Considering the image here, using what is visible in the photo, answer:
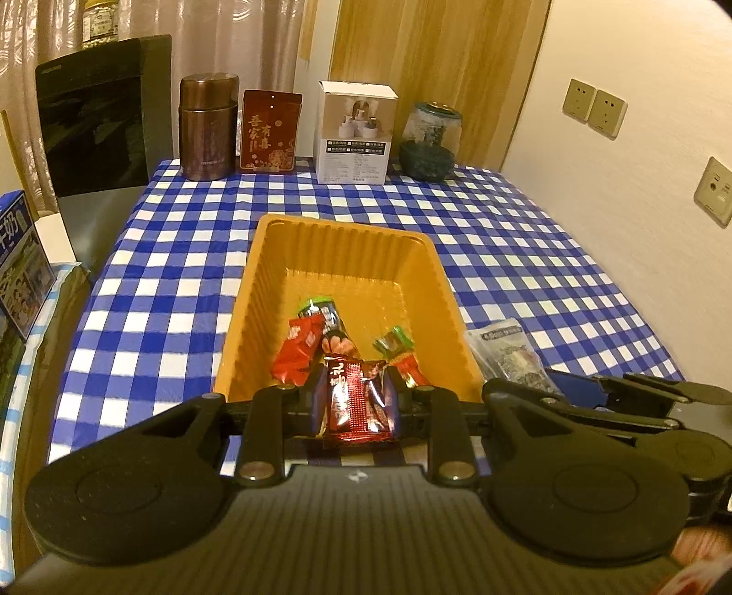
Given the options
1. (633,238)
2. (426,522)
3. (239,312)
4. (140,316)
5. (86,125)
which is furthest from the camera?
(86,125)

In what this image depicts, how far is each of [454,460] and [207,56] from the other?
1628 millimetres

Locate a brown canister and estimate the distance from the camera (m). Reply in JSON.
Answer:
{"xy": [208, 126], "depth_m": 0.517}

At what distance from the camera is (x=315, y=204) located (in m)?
0.569

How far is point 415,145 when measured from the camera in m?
0.656

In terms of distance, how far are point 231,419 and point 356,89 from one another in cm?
60.8

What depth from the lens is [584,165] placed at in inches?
23.26

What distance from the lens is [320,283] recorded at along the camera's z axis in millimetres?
425

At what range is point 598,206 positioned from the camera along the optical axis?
0.572 m

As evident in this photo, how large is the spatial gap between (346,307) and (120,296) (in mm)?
279

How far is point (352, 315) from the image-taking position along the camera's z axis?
393mm

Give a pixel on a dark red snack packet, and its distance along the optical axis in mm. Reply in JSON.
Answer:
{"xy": [355, 398], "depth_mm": 134}

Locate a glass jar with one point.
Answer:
(430, 137)

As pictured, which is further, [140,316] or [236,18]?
[236,18]

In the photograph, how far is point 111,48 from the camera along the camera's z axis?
1.493 feet

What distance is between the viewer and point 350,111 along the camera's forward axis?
54.6cm

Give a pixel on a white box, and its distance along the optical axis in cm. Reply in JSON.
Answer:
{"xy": [355, 133], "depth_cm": 57.6}

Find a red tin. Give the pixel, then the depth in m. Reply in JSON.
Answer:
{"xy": [270, 133], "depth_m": 0.570}

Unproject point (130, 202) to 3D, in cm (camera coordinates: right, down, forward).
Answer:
(-58.7, -22.5, 72.8)

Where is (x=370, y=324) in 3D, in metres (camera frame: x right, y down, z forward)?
(0.016, 0.040, 0.387)

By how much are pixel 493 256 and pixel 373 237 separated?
0.235 meters

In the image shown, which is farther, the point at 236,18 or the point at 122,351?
the point at 236,18

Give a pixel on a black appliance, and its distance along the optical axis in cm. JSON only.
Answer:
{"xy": [99, 119], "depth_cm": 55.6}
